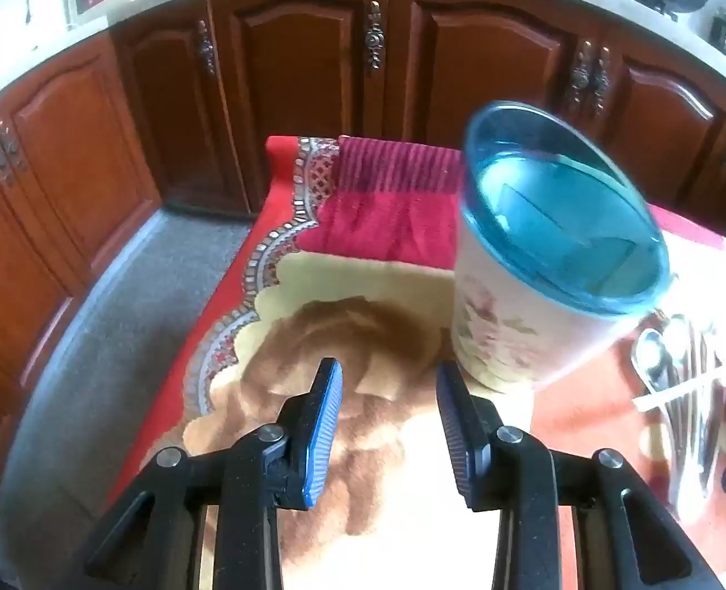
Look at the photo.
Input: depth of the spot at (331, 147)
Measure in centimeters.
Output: 30.9 cm.
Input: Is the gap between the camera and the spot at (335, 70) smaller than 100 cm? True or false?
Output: True.
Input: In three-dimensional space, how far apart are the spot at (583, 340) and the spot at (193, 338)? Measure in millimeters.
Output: 256 mm.
